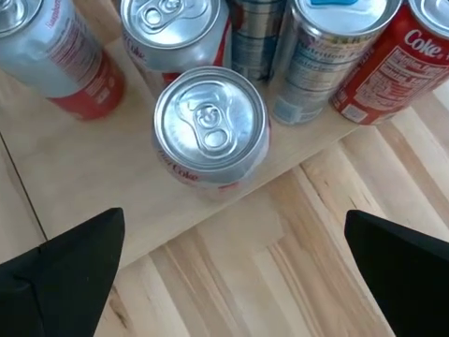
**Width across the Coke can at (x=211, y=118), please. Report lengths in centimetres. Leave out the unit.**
6.1

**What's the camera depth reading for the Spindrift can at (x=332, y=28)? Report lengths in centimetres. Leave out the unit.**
14.4

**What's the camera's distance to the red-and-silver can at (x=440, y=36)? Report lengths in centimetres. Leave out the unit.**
15.2

